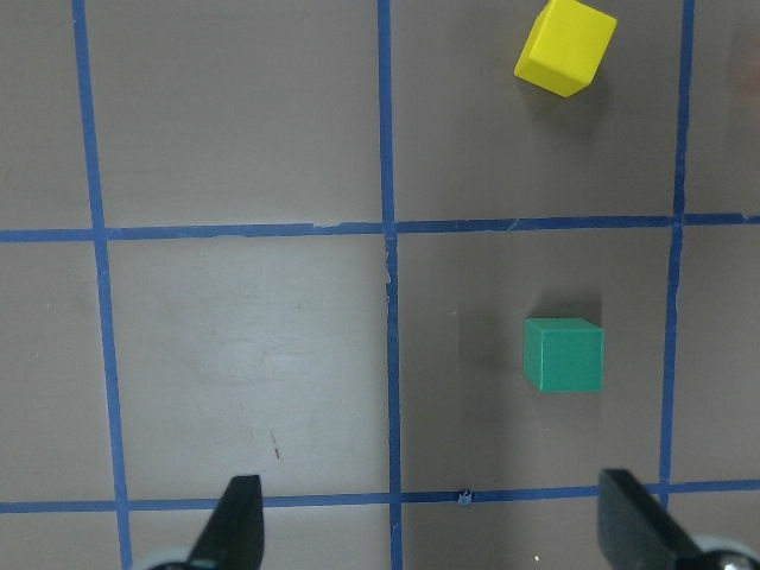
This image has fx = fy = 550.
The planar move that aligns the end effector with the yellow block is 0.121 metres to the right and 0.211 metres up.
